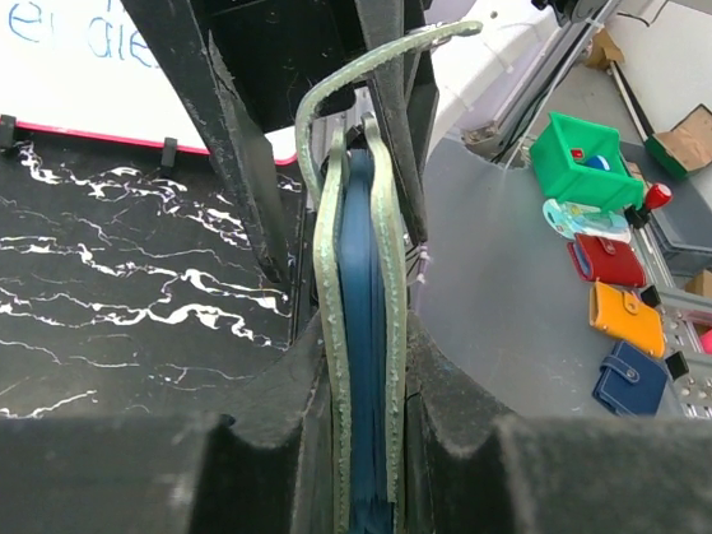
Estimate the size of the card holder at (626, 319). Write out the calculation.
True span ≈ 11.6 cm
Edge pixels: (590, 298), (664, 335)
Span in the image = √((664 − 590)² + (335 − 298)²) = 83 px
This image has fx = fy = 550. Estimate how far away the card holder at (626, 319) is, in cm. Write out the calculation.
Depth = focal length × true span ÷ span in the image = 550 × 11.6 ÷ 83 = 76.9 cm
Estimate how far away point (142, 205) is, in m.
0.573
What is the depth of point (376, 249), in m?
0.087
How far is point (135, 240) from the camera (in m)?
0.545
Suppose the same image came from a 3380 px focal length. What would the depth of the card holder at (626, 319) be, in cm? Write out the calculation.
Depth = focal length × true span ÷ span in the image = 3380 × 11.6 ÷ 83 = 472.4 cm
